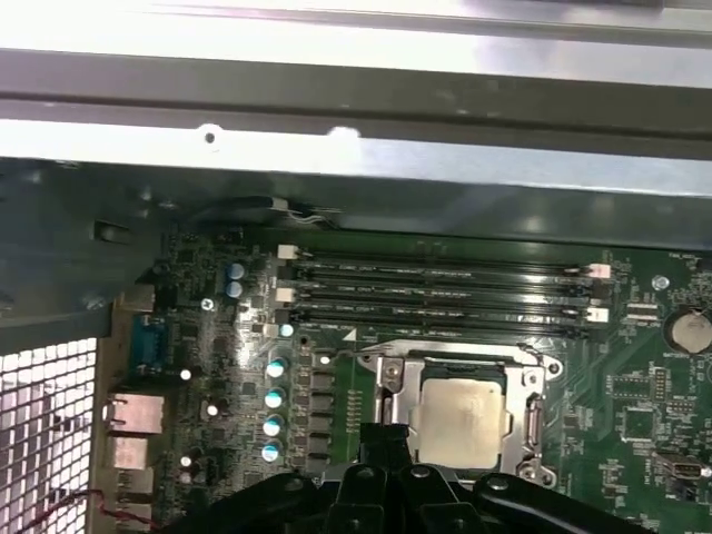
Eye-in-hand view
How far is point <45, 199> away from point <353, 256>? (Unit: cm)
Approximately 13.7 centimeters.
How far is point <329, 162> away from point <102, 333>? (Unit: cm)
Approximately 16.2 centimeters.
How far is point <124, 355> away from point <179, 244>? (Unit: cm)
Approximately 6.0 centimeters.
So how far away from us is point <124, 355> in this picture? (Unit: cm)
Approximately 20.6 centimeters.
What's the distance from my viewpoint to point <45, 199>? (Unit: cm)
Approximately 11.1 centimeters.
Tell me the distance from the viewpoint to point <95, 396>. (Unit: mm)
Approximately 188 millimeters.
